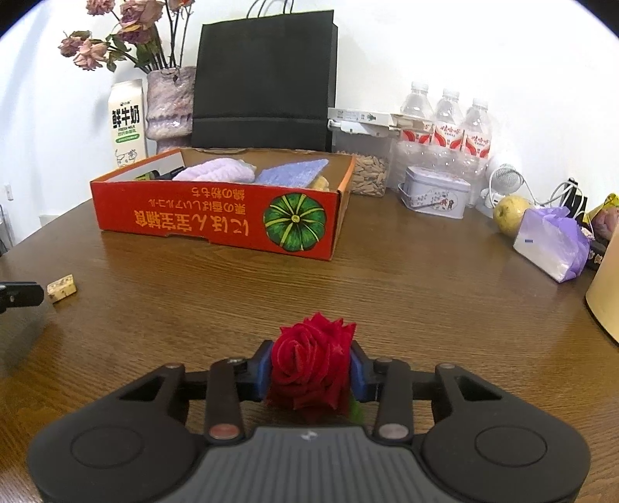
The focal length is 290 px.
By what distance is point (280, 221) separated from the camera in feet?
0.864

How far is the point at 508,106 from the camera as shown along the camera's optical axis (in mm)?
398

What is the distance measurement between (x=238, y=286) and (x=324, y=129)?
0.313 m

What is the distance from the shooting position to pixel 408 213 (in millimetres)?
423

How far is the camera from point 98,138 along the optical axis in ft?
1.965

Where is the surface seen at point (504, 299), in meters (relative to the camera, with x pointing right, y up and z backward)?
(0.198, -0.020, -0.246)

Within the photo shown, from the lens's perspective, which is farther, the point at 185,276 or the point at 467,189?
the point at 467,189

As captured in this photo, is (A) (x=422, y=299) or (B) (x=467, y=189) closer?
(A) (x=422, y=299)

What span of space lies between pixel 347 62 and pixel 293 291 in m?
0.481

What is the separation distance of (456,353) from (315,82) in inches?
16.52

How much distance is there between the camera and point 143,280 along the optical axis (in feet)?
0.764

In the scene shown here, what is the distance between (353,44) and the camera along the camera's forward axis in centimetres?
41.2

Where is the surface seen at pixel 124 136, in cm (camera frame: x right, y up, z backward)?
(-37.0, 28.3, -43.1)

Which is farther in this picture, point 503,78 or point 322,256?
point 503,78

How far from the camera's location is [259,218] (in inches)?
10.45

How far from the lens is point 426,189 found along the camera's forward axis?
16.23 inches

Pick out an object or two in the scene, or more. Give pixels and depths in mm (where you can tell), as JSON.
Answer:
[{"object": "yellow-green apple", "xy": [511, 209], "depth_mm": 361}, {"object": "eraser", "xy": [62, 288]}, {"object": "lilac plastic bag", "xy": [549, 242], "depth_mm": 288}]

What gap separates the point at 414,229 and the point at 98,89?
2.941 ft
